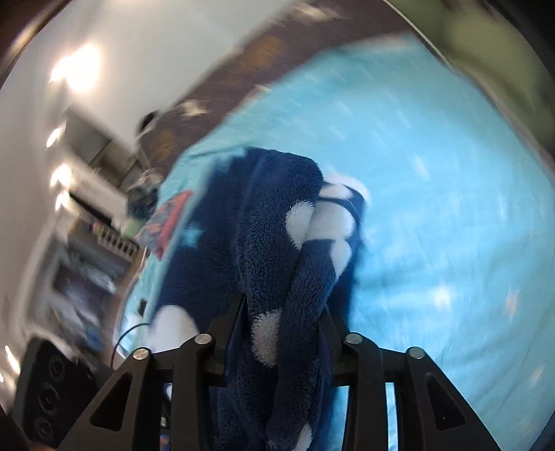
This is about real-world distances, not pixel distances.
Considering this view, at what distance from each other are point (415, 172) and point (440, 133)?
11.7cm

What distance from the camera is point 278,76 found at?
74.2cm

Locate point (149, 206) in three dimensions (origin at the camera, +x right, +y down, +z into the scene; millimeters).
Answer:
(-901, -262, 1283)

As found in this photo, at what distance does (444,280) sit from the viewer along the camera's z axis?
0.491ft

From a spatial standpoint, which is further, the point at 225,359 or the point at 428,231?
the point at 428,231

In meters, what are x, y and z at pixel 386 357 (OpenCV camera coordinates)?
(0.039, 0.042, 0.064)

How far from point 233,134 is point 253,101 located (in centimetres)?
17.7

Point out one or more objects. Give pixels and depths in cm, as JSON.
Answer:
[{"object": "garment", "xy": [274, 243], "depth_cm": 10.0}, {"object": "bedspread", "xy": [434, 214], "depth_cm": 18.5}]

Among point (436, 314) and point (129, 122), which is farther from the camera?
point (129, 122)

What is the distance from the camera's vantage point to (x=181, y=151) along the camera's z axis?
3.972 ft

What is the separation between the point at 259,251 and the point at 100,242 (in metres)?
4.362

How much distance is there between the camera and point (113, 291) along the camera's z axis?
329.6 centimetres

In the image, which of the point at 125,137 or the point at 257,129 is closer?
the point at 257,129

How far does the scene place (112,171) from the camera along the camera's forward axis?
2.860 metres

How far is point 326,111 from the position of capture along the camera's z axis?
0.429m

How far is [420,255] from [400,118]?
27.7 centimetres

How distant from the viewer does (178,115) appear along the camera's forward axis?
1146mm

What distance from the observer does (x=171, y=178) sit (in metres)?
1.218
